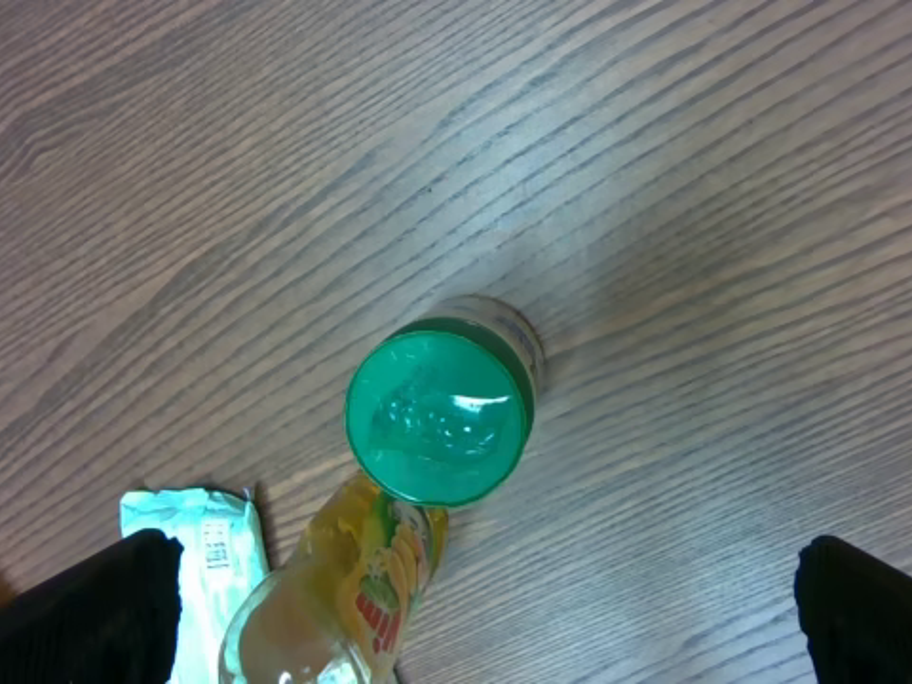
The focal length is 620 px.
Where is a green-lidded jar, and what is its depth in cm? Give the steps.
Location: (443, 388)
Edges: (387, 338), (513, 464)
Span in pixels = √((513 − 387)² + (464 − 338)²) = 178 px
True span ≈ 6.1 cm
Distance = focal length × true span / span in pixels = 620 × 6.1 / 178 = 21.2 cm
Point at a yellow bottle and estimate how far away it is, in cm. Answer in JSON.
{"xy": [322, 618], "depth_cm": 21.3}
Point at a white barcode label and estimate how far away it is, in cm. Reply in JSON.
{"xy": [215, 531], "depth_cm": 30.7}
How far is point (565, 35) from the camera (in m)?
0.261
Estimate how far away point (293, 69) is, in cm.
27.7
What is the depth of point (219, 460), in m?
0.323
